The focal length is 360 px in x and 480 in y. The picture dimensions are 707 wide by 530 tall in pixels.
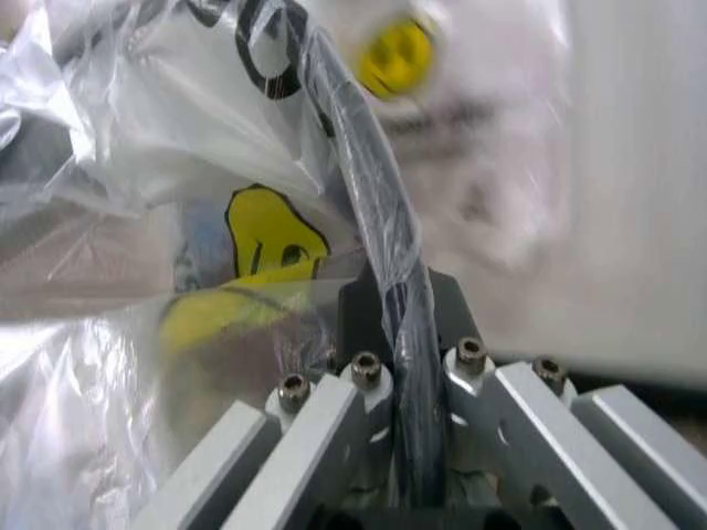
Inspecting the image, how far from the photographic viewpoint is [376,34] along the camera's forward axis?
39.0 centimetres

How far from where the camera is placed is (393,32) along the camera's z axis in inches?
14.67

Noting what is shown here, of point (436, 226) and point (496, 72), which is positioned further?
point (436, 226)

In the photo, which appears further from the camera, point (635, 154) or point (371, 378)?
point (635, 154)

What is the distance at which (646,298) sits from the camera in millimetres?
374

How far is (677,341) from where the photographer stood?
37.5 cm

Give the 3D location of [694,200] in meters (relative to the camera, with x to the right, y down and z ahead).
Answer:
(0.318, -0.046, 0.328)

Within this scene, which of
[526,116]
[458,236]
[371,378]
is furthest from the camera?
[458,236]

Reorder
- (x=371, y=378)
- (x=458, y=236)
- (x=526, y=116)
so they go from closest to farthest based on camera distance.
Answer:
(x=371, y=378) < (x=526, y=116) < (x=458, y=236)

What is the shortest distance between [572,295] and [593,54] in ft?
0.631

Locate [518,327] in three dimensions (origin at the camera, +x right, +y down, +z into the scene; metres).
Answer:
(0.215, 0.058, 0.454)

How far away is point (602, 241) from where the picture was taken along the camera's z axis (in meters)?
0.374

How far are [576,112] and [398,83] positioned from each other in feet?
0.577

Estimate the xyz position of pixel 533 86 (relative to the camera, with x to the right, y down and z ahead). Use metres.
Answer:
(0.148, -0.109, 0.288)

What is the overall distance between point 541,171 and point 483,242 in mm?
81

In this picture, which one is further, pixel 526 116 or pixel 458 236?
pixel 458 236

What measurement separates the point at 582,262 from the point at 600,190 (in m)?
0.063

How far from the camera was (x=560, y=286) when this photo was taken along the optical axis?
411 mm

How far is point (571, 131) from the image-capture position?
35.1 centimetres

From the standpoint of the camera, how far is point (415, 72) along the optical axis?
1.199 ft

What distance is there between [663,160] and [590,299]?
0.415 ft

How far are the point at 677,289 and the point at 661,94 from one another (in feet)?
0.494

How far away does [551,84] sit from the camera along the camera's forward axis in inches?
10.92
